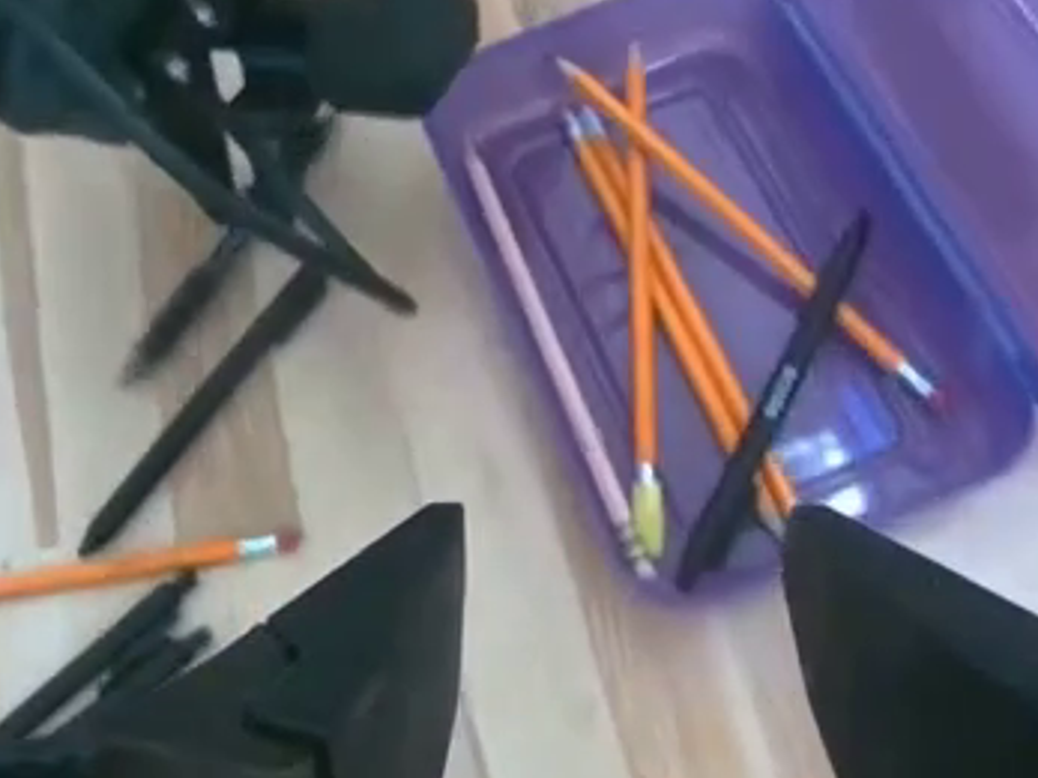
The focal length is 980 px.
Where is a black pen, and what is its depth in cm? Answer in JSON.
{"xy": [716, 528], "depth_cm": 32.3}
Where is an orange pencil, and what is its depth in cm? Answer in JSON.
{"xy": [151, 564], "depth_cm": 34.5}
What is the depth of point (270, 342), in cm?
37.3
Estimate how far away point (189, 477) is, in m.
0.36
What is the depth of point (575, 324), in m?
0.36
